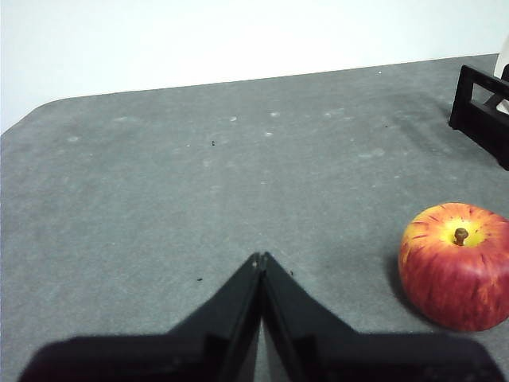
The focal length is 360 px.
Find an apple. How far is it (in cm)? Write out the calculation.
Pixel: (453, 262)
Edges: (453, 203), (453, 329)
Size in pixels = 329 - 203 = 126 px
Real size ≈ 7.7 cm
Depth = focal length · real size / size in pixels = 360 · 7.7 / 126 = 22.0 cm
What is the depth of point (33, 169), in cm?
47.1
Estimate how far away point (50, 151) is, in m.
0.51
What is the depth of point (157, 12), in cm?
64.8
